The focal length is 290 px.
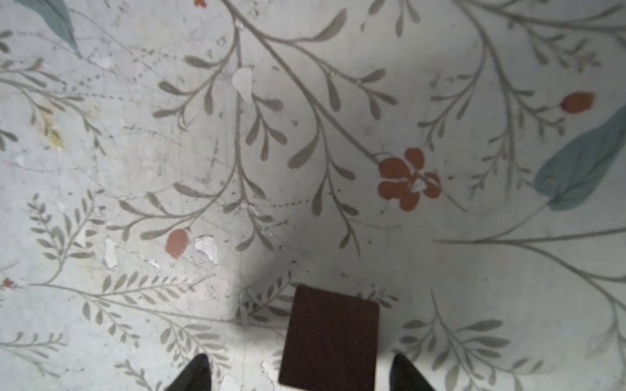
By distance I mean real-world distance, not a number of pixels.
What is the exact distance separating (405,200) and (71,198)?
11.3cm

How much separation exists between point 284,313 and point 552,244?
3.55 inches

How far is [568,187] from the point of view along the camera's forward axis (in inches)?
3.56

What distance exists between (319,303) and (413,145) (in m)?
0.056

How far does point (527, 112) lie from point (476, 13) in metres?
0.030

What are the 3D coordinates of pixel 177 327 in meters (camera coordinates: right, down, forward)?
(-0.052, 0.047, 0.107)

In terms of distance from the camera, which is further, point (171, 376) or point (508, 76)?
point (171, 376)

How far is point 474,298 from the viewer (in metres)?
0.099

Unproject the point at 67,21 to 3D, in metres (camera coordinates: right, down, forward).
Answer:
(-0.075, -0.049, 0.087)

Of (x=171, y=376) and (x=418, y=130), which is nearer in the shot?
(x=418, y=130)

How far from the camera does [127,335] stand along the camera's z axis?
0.109 metres

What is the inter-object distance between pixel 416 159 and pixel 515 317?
0.062m

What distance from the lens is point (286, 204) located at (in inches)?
3.75

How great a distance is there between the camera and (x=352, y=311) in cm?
9.7

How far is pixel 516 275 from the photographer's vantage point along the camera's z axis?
97 mm

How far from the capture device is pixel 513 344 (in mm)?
102

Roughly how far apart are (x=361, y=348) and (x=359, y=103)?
0.070 meters

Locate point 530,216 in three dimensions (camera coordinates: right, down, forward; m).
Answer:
(0.067, 0.006, 0.093)

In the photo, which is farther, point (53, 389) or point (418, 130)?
point (53, 389)

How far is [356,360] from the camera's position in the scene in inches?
3.44

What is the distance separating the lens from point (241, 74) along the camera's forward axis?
0.288 ft
